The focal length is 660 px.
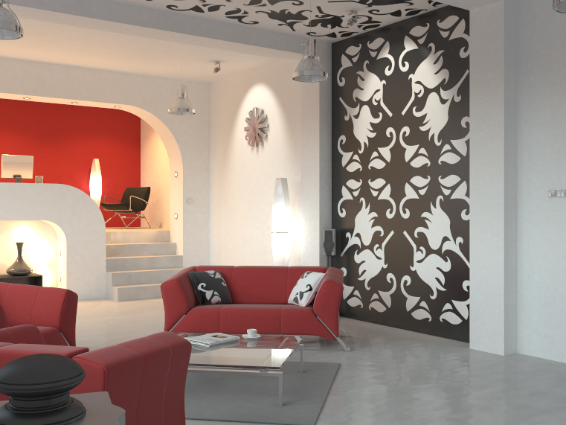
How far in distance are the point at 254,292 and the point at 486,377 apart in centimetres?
262

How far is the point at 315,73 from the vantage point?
21.7 ft

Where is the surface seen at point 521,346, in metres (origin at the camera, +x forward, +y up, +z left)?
(6.17, -1.26, -2.24)

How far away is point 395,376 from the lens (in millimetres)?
5360

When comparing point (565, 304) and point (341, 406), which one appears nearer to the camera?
point (341, 406)

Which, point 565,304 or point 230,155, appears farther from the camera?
point 230,155

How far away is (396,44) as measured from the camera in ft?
24.7

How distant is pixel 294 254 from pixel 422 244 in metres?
2.42

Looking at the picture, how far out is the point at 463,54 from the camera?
22.1ft

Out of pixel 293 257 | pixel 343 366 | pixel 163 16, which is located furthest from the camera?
pixel 293 257

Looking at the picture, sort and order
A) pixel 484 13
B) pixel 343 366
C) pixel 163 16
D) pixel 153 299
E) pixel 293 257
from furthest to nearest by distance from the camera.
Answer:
pixel 153 299
pixel 293 257
pixel 163 16
pixel 484 13
pixel 343 366

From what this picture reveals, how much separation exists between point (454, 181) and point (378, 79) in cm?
170

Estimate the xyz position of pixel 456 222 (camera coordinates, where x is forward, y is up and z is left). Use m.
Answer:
(6.81, -0.11, -1.80)

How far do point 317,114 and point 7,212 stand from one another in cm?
461

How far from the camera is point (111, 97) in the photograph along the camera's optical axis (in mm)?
10250

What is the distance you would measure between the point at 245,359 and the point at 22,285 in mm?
2271

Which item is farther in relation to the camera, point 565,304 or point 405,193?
point 405,193

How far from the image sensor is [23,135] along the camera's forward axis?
12.4 metres

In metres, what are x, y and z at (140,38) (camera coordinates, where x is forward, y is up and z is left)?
(8.28, 2.18, 1.79)

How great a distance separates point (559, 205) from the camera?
19.1 ft

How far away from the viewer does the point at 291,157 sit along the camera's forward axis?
30.3 ft

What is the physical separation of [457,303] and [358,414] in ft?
9.16

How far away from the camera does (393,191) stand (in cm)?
757
